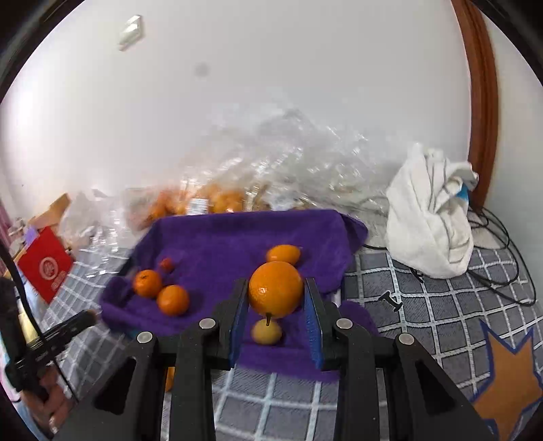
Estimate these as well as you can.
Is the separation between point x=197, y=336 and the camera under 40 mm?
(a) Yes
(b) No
(b)
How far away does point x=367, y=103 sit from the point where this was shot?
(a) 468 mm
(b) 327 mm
(b)
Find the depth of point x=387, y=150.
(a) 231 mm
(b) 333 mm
(b)
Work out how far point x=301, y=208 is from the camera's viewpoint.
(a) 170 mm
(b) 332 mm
(b)
